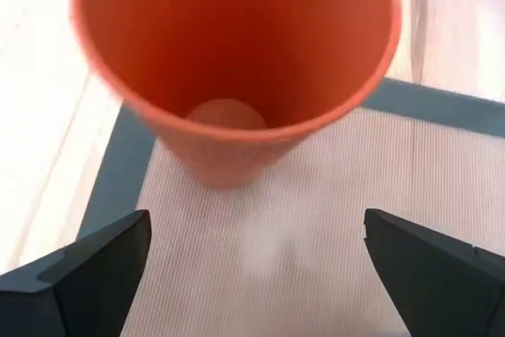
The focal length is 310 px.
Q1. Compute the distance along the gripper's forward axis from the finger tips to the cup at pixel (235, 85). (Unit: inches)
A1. 2.7 inches more.

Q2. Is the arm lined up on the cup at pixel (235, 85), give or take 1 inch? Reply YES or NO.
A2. NO

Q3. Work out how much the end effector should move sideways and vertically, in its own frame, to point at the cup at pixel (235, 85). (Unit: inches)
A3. Go 0.4 inches left and 1.7 inches up.

